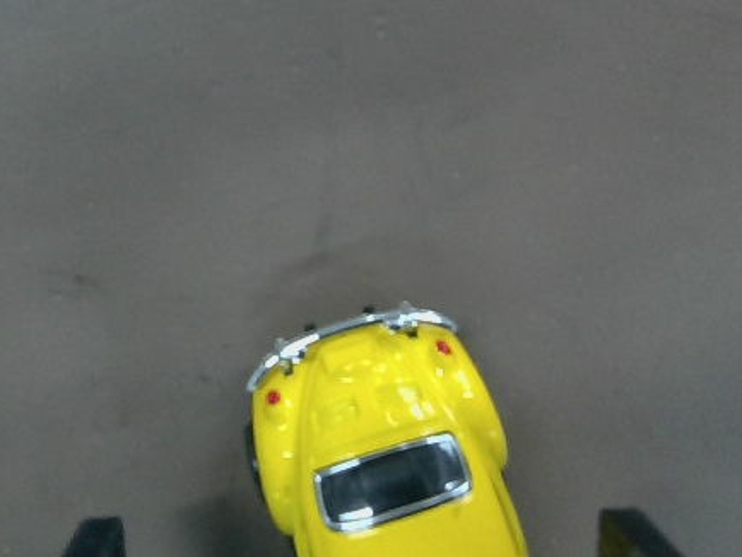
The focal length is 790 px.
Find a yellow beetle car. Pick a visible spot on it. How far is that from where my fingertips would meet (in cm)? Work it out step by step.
Where the fingertips would meet: at (357, 537), depth ≈ 16.0 cm
Yellow beetle car: at (375, 441), depth ≈ 13.6 cm
Forward = object depth - fingertip depth = 13.6 - 16.0 = -2.4 cm
Right of the fingertips ≈ 0.1 cm
Down from the fingertips ≈ -2.6 cm
Distance = sqrt(forward^2 + right^2 + down^2) = sqrt((-2.4)^2 + 0.1^2 + (-2.6)^2) = 3.5 cm
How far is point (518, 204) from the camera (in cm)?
15.8
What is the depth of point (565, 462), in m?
0.170
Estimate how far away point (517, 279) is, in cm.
16.1
